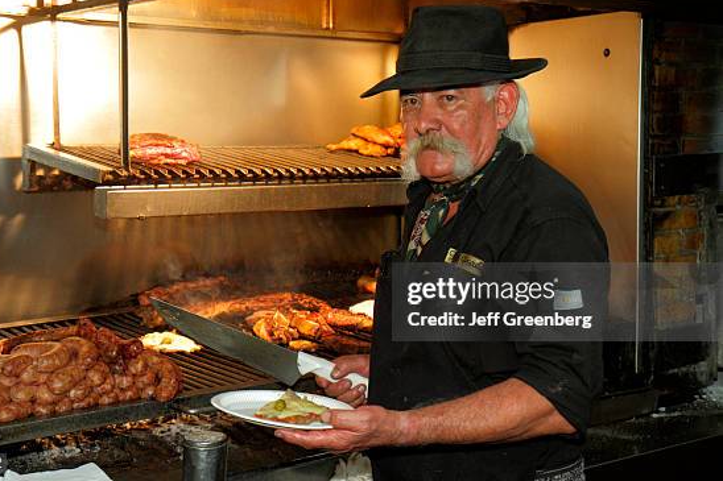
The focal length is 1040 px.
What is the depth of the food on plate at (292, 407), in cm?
317.0
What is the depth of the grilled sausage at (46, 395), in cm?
354.7
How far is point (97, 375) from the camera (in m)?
3.69
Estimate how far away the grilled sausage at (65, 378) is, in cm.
360.9
